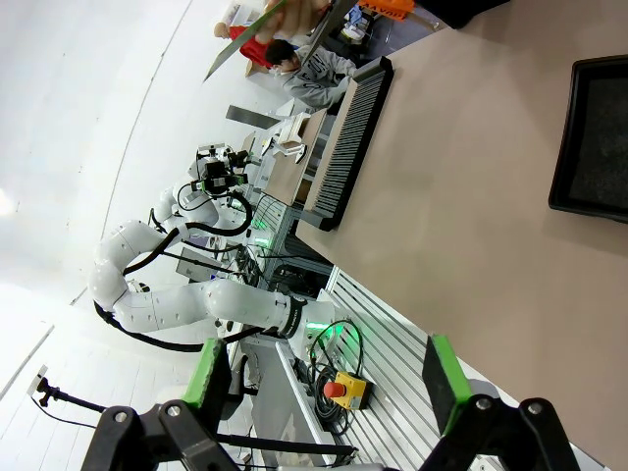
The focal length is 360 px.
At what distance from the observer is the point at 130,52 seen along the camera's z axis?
13.668 feet

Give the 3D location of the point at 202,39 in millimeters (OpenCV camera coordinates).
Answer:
(-1682, -3037, 4489)

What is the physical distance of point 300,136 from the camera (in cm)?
222.6

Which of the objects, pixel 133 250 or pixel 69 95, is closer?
pixel 133 250

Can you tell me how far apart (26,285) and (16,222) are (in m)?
1.237

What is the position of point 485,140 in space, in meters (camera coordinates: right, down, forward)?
(0.255, -0.152, 0.471)

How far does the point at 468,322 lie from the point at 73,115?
5682 mm

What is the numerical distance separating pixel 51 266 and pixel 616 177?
6419 mm

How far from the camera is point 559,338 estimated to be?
28.7 cm

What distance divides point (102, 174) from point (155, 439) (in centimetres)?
564.1

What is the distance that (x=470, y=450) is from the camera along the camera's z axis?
0.076m

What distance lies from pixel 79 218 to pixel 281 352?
16.462 ft

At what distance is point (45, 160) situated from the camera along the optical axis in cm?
415.8

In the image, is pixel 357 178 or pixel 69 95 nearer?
pixel 357 178

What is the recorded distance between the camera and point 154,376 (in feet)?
11.602

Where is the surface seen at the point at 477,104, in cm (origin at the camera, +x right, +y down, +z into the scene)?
(26.6, -22.6, 50.5)

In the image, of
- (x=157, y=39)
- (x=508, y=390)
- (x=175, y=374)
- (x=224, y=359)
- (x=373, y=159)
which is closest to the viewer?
(x=224, y=359)

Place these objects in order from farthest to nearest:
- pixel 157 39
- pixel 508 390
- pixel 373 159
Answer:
pixel 157 39 → pixel 373 159 → pixel 508 390

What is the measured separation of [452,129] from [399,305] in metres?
0.314

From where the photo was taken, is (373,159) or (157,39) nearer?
(373,159)

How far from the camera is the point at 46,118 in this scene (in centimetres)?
395.5

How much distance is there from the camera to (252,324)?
96.7cm

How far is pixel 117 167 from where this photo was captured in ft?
15.329
